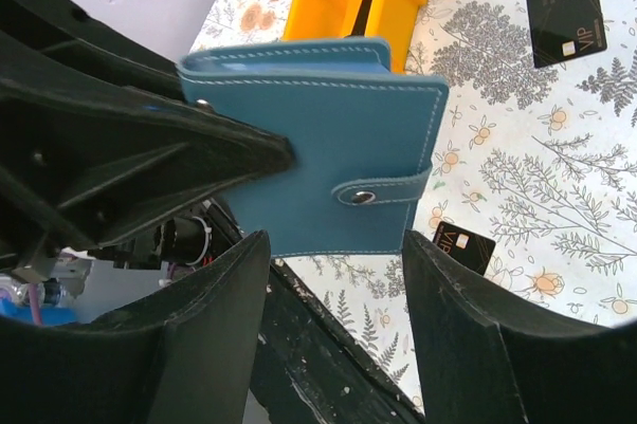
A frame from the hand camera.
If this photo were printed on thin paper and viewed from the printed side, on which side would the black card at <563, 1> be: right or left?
right
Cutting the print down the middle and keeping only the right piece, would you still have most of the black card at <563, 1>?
yes
